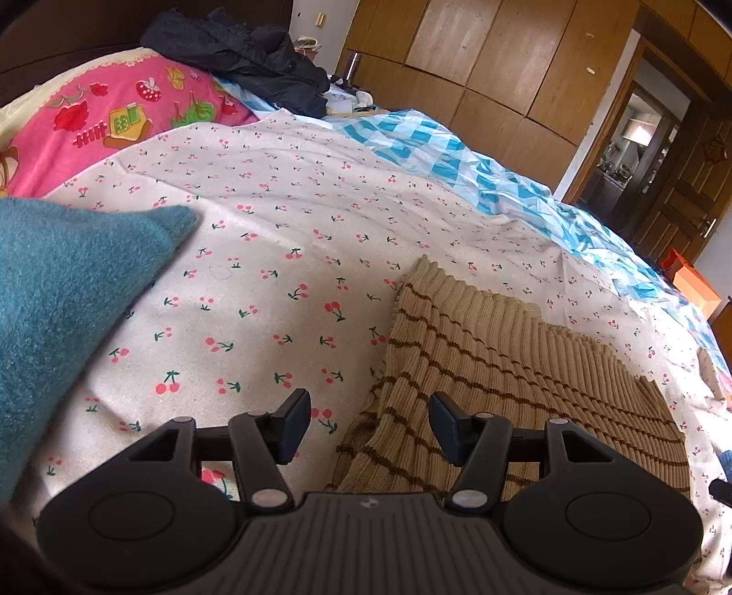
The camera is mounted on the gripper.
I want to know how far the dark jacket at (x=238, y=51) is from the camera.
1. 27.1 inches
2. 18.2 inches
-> 2
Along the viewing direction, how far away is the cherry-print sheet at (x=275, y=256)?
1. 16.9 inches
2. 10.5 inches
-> 2
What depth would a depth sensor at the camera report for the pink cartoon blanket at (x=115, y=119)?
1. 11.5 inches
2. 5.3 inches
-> 1
